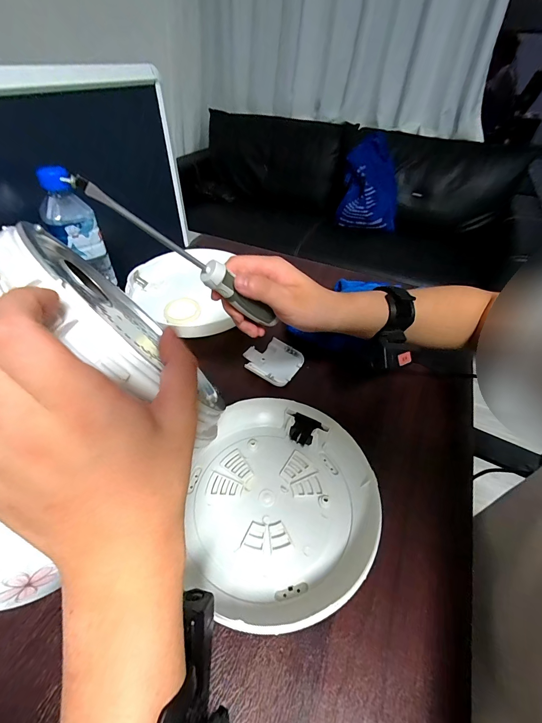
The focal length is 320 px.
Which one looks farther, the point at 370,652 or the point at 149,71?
the point at 149,71

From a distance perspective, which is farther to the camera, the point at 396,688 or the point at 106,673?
the point at 396,688

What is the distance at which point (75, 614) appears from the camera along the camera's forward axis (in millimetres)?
132

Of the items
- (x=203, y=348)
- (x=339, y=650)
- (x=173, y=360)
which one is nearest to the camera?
(x=173, y=360)

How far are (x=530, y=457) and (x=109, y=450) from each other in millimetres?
610

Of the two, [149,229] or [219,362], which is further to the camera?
[219,362]

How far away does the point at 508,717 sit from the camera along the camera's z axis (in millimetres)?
222

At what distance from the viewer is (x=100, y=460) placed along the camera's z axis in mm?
127

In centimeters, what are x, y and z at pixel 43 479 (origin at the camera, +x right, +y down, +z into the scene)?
(-8.7, 4.5, 12.1)

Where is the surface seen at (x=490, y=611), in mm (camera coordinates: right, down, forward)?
(200, 227, 288)

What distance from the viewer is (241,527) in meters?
0.294

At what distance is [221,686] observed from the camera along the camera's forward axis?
0.227m

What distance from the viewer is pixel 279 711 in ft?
0.720

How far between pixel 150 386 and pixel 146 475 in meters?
0.051

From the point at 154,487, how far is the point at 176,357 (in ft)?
0.218

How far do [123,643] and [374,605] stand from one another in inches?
8.58

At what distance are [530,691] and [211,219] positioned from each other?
206.8 centimetres

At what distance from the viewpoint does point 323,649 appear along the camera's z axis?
24.4 cm

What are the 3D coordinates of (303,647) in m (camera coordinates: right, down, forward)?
(0.025, 0.220, 0.244)

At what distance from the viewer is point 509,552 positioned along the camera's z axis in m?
0.278

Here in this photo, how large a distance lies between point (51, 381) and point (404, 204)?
1.738 m

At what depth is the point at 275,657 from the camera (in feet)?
0.783

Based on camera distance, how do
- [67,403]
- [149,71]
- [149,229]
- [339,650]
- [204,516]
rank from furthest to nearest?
1. [149,71]
2. [204,516]
3. [339,650]
4. [149,229]
5. [67,403]
